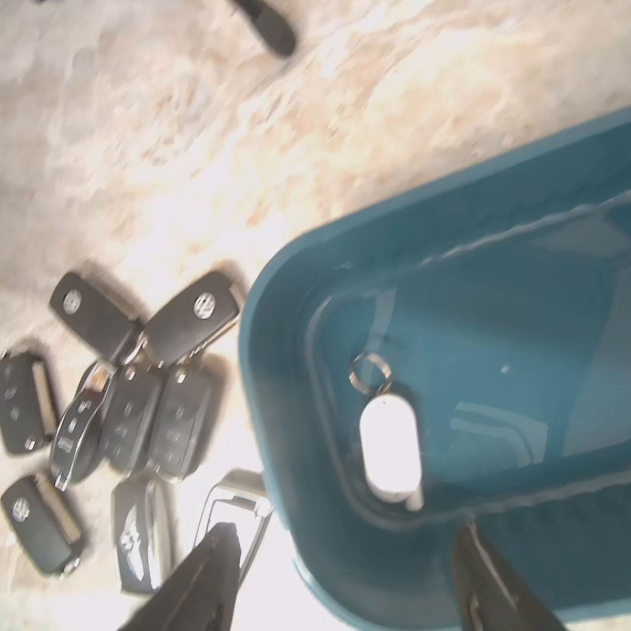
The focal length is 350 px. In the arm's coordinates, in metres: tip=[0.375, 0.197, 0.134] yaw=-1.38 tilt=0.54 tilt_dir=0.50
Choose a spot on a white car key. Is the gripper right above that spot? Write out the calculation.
White car key: at (388, 437)
Spot straight below the gripper: (380, 437)
Offset right in the picture ≈ 0.004 m
Offset up in the picture ≈ 0.000 m
Picture right, in the arm's axes = (cos(yaw), sin(yaw)) = (cos(-1.38), sin(-1.38)) = (0.190, -0.982)
Picture up, in the arm's axes = (-sin(yaw), cos(yaw)) = (0.982, 0.190)
Move = offset right × picture right + offset up × picture up = 0.004 × (0.190, -0.982) + 0.000 × (0.982, 0.190) = (0.001, -0.004) m
Target = tip + move = (0.375, 0.197) + (0.001, -0.004) = (0.376, 0.193) m
Distance to move = √(0.001² + (-0.004)²) = 0.004 m
Lined up (within 0.02 m)? 0.004 < 0.02, so yes
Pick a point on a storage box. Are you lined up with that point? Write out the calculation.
Storage box: at (536, 202)
Spot straight below the gripper: (380, 437)
Offset right in the picture ≈ 0.080 m
Offset up in the picture ≈ 0.117 m
Picture right, in the arm's axes = (cos(yaw), sin(yaw)) = (cos(-1.38), sin(-1.38)) = (0.190, -0.982)
Picture up, in the arm's axes = (-sin(yaw), cos(yaw)) = (0.982, 0.190)
Move = offset right × picture right + offset up × picture up = 0.080 × (0.190, -0.982) + 0.117 × (0.982, 0.190) = (0.130, -0.056) m
Target = tip + move = (0.375, 0.197) + (0.130, -0.056) = (0.505, 0.141) m
Distance to move = √(0.130² + (-0.056)²) = 0.142 m
Lined up (within 0.02 m)? 0.142 ≥ 0.02, so no
